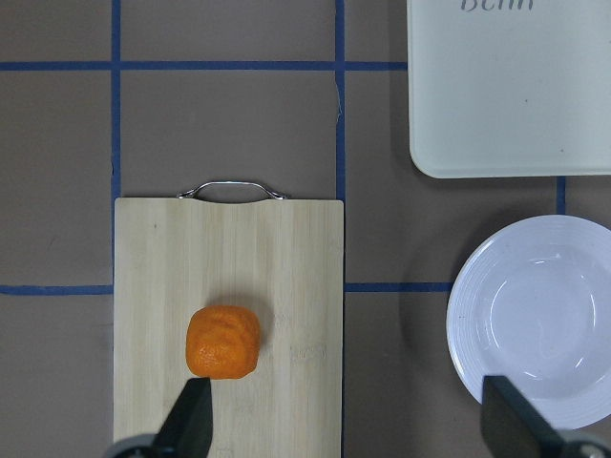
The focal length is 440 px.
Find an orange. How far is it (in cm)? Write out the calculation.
Position in the image: (222, 342)
Opposite edges: (185, 342), (261, 342)
Span in pixels = 261 - 185 = 76 px
True span ~ 7.0 cm
Distance = focal length * true span / span in pixels = 440 * 7.0 / 76 = 40.5 cm
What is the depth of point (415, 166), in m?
0.481
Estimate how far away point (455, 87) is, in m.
0.479
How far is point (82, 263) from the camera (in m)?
0.479
